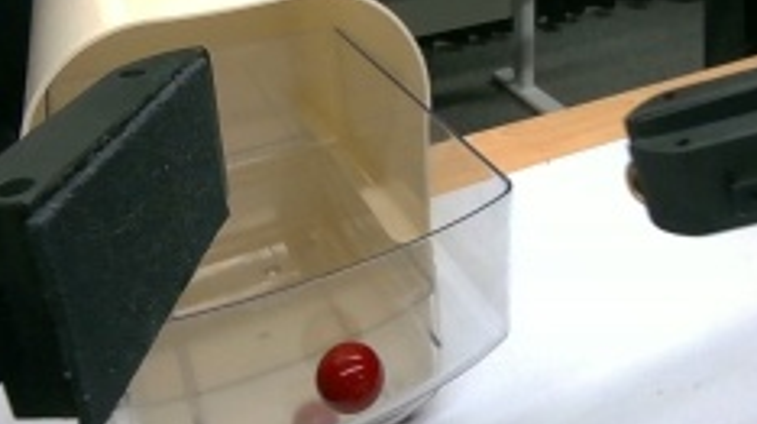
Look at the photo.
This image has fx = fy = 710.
**For a two-finger grasp, how wide is the red knob at (347, 373)? Report lengths in m. Reply in plain English.**
I'd say 0.016 m.

